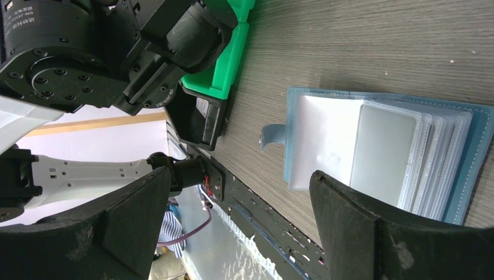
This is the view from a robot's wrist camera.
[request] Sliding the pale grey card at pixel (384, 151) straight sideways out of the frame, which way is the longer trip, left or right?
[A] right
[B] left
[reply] B
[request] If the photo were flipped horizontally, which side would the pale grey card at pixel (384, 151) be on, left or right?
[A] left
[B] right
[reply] A
